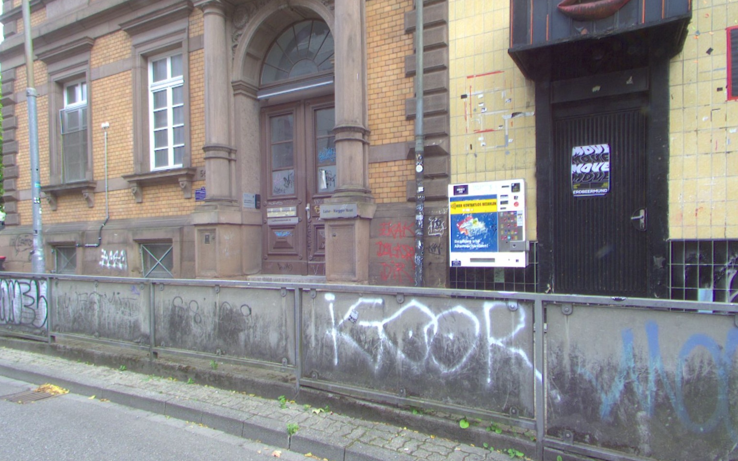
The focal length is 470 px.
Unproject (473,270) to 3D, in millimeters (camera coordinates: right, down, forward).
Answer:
(1379, 517, 6332)

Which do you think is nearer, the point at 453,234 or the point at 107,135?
the point at 453,234

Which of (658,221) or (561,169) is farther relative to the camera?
(561,169)

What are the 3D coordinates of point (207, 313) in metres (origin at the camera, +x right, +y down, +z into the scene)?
(-1.68, 0.83, 4.80)

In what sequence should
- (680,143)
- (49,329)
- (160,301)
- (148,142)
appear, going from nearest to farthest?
(160,301) < (680,143) < (49,329) < (148,142)

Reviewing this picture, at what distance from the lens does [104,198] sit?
393 inches

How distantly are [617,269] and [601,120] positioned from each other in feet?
5.75

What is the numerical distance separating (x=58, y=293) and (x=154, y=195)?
11.8ft

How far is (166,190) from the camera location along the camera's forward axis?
360 inches

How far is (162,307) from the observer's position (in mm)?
5112

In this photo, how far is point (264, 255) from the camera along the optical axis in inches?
341

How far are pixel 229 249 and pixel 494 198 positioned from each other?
178 inches

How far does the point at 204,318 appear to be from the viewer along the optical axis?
4.80 meters

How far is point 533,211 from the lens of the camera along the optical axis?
6.21 m

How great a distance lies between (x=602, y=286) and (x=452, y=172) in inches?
92.5

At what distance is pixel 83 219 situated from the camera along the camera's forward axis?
10317mm

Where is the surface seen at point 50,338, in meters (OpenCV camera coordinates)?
(-4.28, 1.40, 6.09)

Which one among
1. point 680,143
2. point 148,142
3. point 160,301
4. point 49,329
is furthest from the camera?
point 148,142

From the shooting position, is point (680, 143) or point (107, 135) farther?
point (107, 135)

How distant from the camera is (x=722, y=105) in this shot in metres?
5.33

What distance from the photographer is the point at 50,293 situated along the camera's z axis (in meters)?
6.10

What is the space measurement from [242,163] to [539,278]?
5.22 metres

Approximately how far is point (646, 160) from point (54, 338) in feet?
25.7
